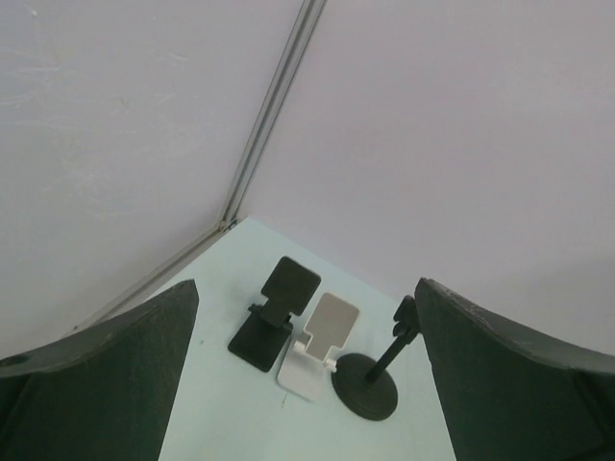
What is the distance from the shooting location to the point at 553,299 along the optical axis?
751 mm

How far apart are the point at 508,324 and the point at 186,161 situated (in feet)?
1.785

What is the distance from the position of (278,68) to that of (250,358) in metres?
0.515

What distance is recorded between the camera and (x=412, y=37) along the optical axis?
2.103 ft

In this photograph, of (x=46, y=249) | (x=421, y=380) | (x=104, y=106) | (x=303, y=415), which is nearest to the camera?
(x=104, y=106)

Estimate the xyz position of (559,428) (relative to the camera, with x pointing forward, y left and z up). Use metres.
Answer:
(0.065, -0.043, -0.034)

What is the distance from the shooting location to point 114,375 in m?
0.085

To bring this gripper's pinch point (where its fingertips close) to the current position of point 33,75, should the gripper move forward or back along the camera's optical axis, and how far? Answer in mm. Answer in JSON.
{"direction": "forward", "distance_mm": 125}

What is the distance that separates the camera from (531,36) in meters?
0.595

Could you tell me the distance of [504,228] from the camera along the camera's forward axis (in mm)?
723

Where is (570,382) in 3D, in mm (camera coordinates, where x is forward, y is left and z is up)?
(61, -42, -24)

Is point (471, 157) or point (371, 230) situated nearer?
point (471, 157)

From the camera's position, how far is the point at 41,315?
429 millimetres

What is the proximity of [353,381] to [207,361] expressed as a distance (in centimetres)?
22.1

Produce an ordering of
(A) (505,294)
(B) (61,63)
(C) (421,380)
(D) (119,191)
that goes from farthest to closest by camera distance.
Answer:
(A) (505,294)
(C) (421,380)
(D) (119,191)
(B) (61,63)

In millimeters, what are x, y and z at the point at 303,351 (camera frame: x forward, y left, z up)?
(531, 11, -166)

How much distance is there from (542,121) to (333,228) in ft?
1.413

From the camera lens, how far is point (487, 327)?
0.091m

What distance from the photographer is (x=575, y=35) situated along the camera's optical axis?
580 mm

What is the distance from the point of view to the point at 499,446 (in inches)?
3.33

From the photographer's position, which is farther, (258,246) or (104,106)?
(258,246)

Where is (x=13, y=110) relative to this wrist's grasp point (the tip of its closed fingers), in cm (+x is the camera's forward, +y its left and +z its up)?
(12.6, 21.8, 10.8)

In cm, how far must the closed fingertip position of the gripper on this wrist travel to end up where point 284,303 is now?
40.3

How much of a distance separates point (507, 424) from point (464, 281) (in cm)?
76.2

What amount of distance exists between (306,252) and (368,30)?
0.455m

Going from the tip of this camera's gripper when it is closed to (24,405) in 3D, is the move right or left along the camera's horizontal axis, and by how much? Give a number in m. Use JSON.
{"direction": "left", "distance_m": 0.044}

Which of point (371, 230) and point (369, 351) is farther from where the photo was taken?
point (371, 230)
